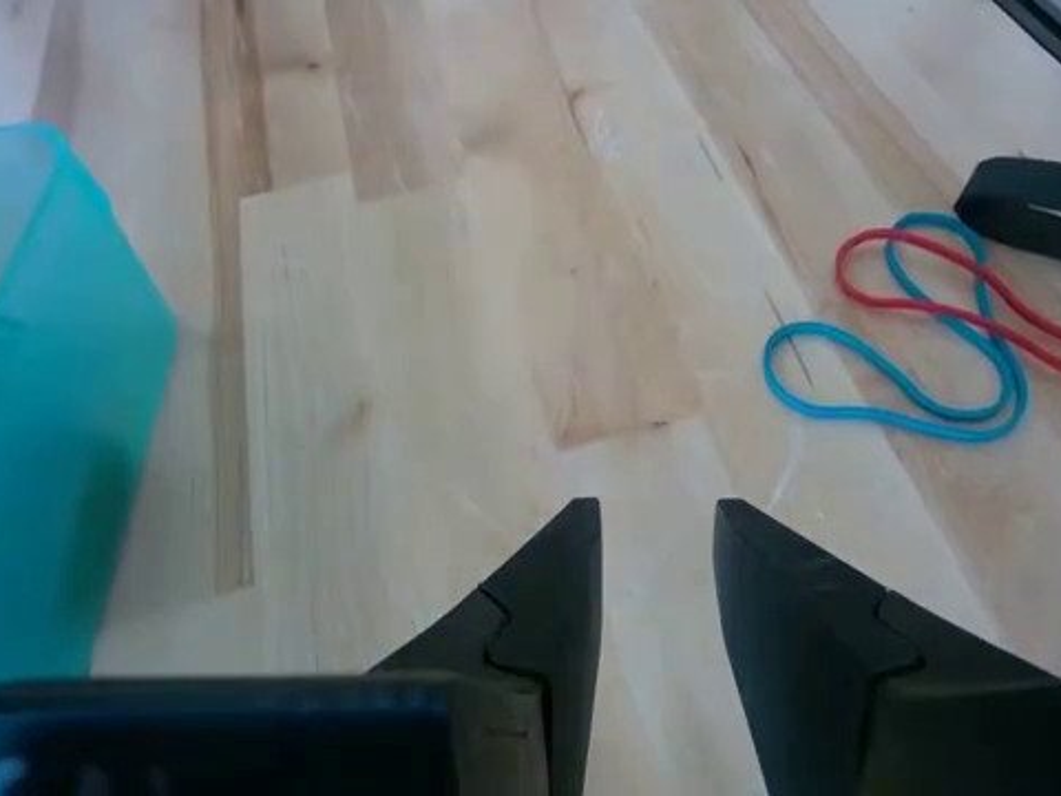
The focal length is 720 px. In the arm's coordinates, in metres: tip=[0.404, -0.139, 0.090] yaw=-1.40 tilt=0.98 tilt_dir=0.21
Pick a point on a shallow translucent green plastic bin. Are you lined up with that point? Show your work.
Shallow translucent green plastic bin: pixel (5, 485)
Spot straight below the gripper: (654, 674)
Offset right in the image ≈ -0.144 m
Offset up in the image ≈ 0.030 m
Image right, in the arm's axes = (cos(yaw), sin(yaw)) = (cos(-1.40), sin(-1.40)) = (0.170, -0.985)
Image up, in the arm's axes = (-sin(yaw), cos(yaw)) = (0.985, 0.170)
Move = offset right × image right + offset up × image up = -0.144 × (0.170, -0.985) + 0.030 × (0.985, 0.170) = (0.005, 0.147) m
Goal = tip + move = (0.404, -0.139) + (0.005, 0.147) = (0.409, 0.008) m
Length of the move = √(0.005² + 0.147²) = 0.147 m
Lined up (within 0.02 m)? 0.147 ≥ 0.02, so no
